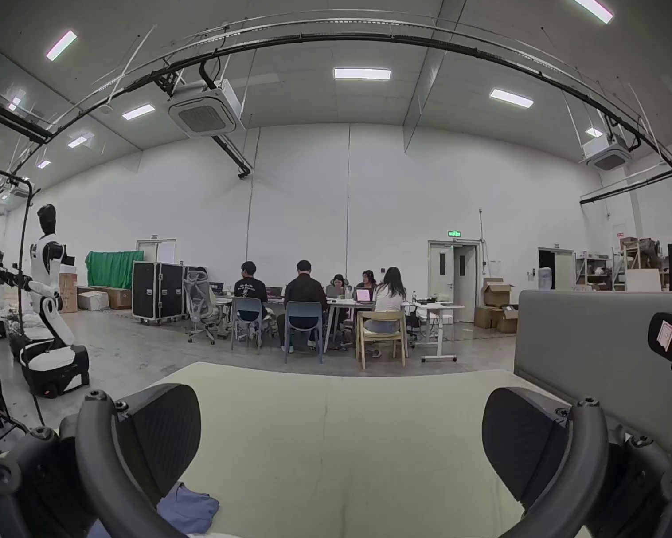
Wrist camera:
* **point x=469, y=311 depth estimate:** 6.18 metres.
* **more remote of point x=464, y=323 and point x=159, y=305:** Point x=464, y=323.
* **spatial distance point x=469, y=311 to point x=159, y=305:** 7.48 metres.
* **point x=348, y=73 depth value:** 4.36 metres.
